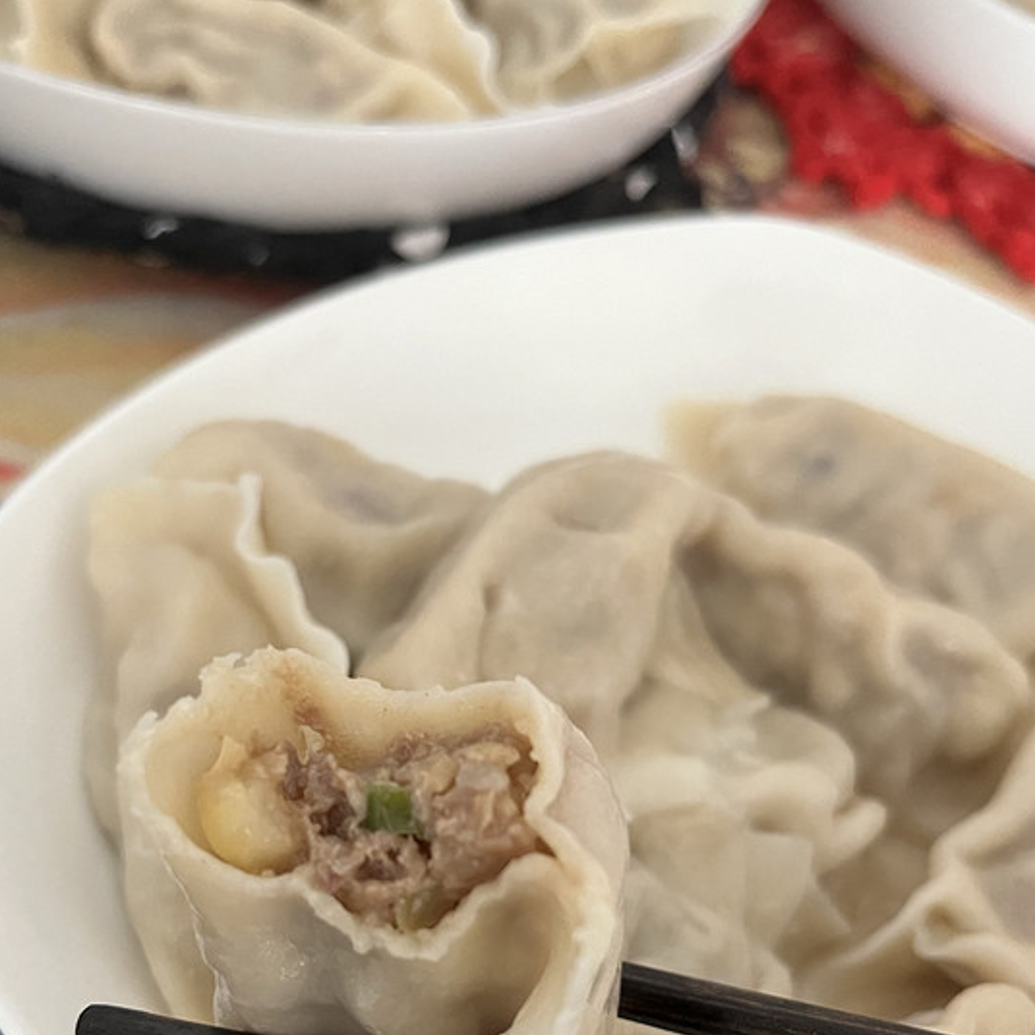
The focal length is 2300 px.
Quick one: depth of the pleated dumpling wrapper @ (382, 873), in centimetres? A rough figure will do. Spell it out.
twenty centimetres
